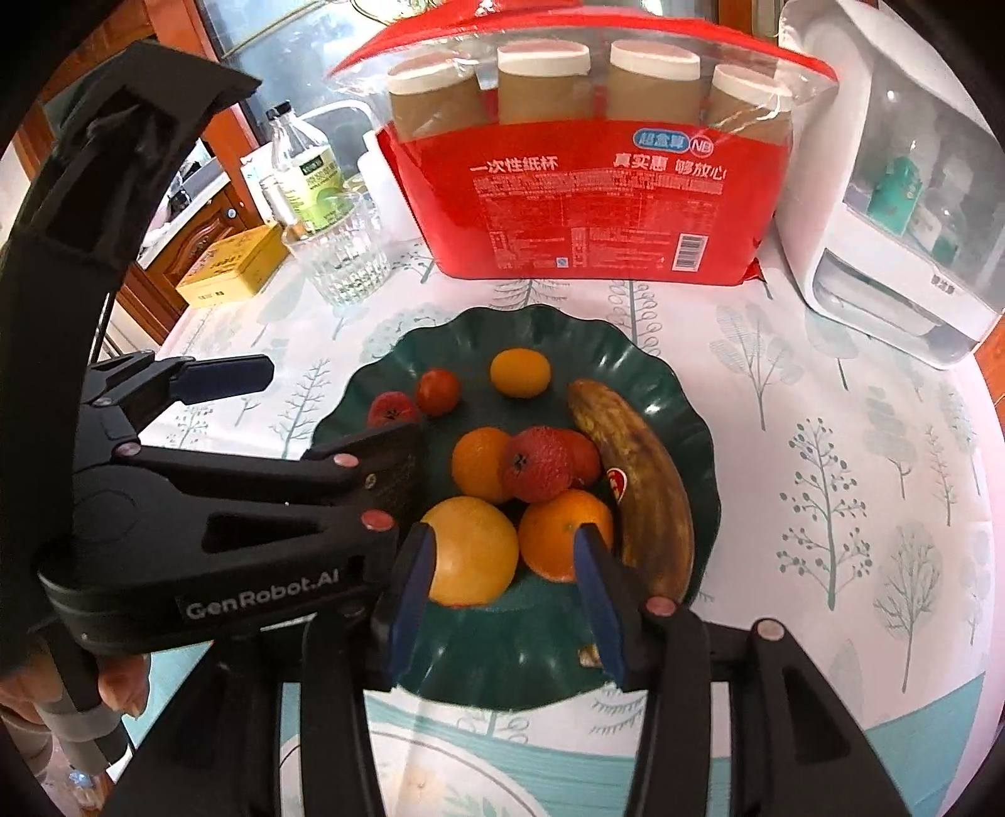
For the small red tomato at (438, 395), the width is 3 centimeters.
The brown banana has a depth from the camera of 15 centimeters.
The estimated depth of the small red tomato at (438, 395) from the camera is 23 centimeters.
